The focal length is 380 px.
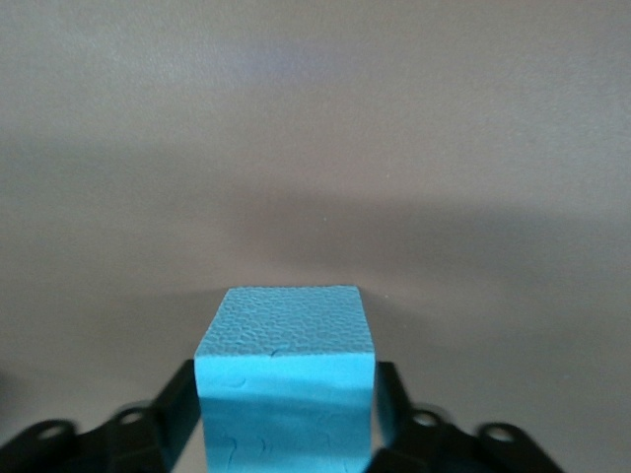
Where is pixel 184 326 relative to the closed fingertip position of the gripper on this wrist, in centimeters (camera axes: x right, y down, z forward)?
(-5.1, -1.8, 1.4)

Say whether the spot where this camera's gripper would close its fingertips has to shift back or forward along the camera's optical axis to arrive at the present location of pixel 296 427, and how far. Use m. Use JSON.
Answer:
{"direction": "back", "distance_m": 0.039}

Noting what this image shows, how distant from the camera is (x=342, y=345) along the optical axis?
4.93 inches

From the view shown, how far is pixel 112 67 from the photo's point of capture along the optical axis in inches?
5.92

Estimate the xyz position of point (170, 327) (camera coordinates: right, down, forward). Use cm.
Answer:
(-6.9, 4.2, 17.7)

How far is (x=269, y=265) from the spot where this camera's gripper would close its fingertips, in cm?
4.9

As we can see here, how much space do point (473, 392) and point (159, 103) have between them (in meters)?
0.196

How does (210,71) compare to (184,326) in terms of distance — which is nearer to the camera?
(210,71)

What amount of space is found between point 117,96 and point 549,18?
0.174 meters

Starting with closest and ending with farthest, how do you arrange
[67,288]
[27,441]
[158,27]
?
[27,441] → [158,27] → [67,288]

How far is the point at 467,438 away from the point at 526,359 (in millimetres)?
95

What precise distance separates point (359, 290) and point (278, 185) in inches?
2.34

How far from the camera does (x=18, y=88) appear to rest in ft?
0.498

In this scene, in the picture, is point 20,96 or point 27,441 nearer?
point 27,441

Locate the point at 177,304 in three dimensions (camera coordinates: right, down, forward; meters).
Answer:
(-0.064, 0.031, 0.175)

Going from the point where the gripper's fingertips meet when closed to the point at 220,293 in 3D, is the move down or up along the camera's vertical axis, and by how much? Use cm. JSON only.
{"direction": "up", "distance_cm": 3.5}

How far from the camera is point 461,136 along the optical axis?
158 mm

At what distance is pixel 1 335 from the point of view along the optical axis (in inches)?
6.98

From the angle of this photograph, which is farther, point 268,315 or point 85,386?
point 85,386

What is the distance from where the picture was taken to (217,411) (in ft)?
0.403

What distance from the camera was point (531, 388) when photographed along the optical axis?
7.38 inches

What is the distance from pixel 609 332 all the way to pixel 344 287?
0.426ft

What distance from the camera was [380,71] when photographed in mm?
152

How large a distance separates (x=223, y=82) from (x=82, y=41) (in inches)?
2.22

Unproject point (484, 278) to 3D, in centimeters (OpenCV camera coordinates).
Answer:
(7.6, 1.8, 17.4)

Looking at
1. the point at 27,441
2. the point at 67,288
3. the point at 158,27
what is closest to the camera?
the point at 27,441

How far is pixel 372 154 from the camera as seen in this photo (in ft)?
0.524
